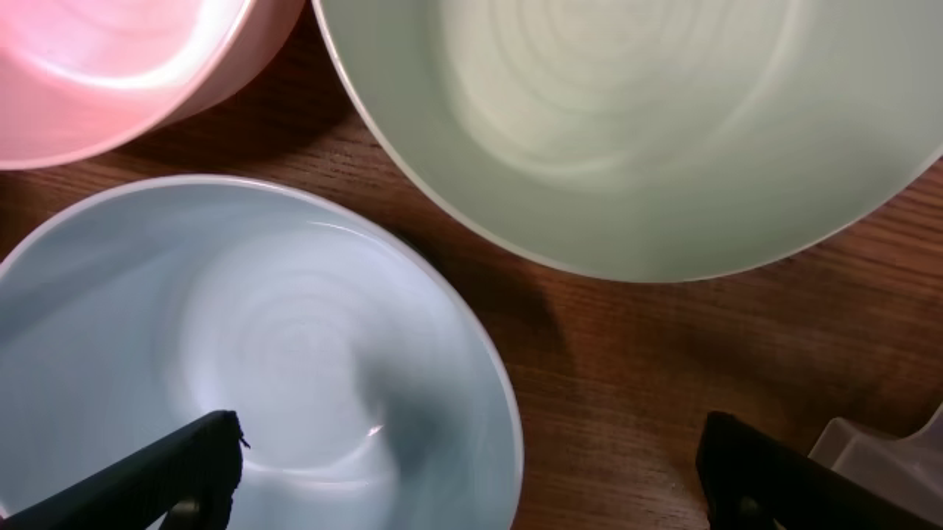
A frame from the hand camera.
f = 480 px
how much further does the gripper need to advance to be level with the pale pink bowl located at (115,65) approx. 6.6 cm
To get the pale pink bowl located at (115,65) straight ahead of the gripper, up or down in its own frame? up
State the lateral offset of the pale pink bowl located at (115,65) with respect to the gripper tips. left 9.4 cm
